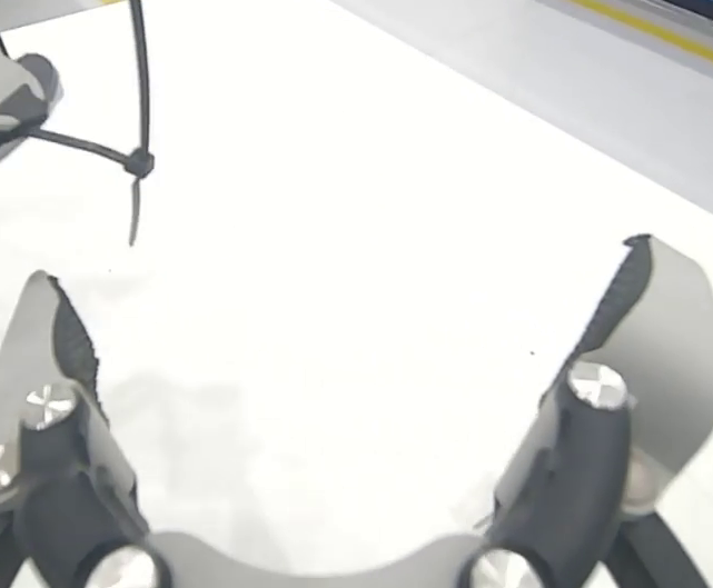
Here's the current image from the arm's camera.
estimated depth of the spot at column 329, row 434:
27.8 cm
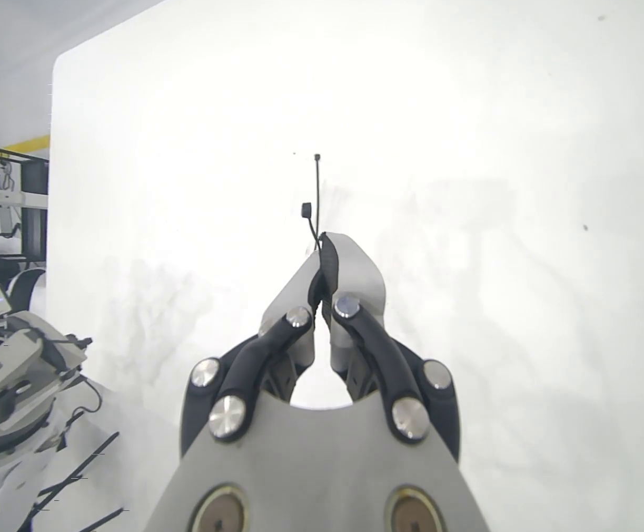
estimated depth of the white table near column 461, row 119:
18.0 cm
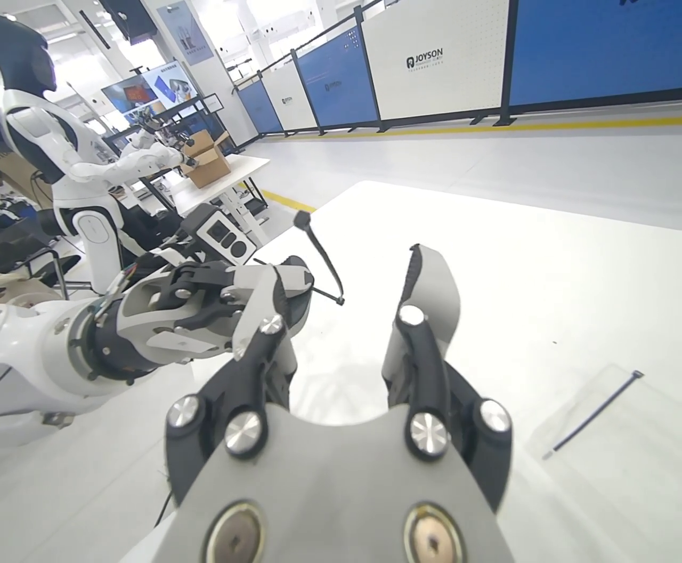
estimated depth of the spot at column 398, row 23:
208.8 cm
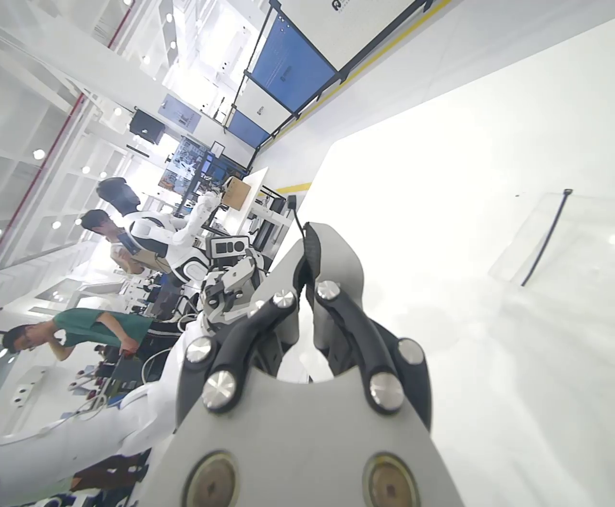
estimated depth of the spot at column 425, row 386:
6.2 cm
